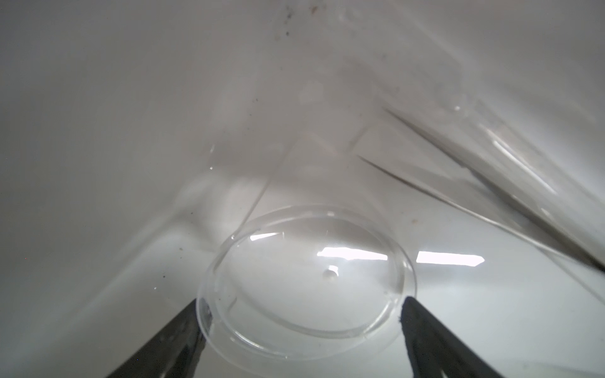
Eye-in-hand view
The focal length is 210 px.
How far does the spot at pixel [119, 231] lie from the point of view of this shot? 5.2 in
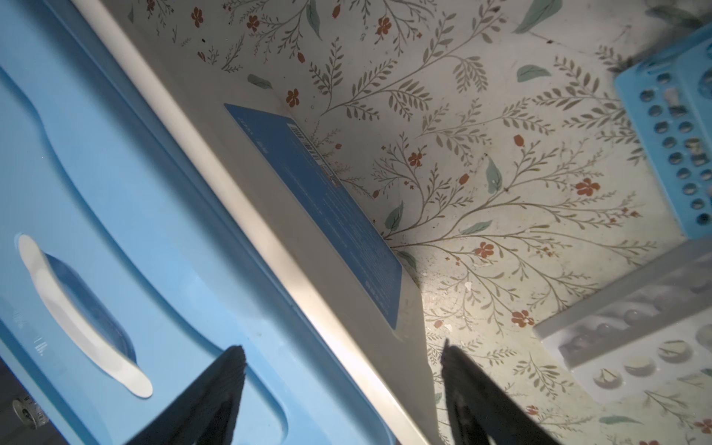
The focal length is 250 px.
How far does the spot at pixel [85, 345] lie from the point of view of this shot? 5.8 in
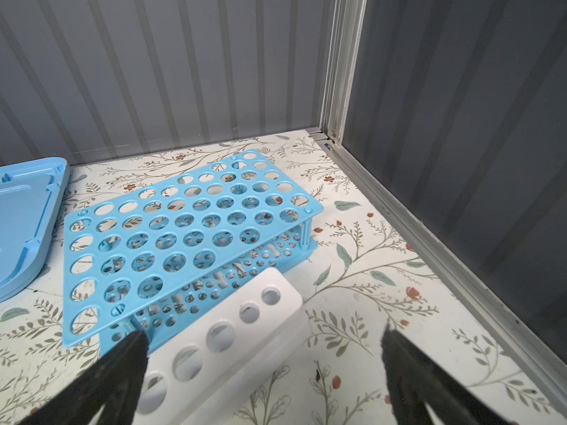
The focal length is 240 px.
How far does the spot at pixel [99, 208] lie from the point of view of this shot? 9.2 in
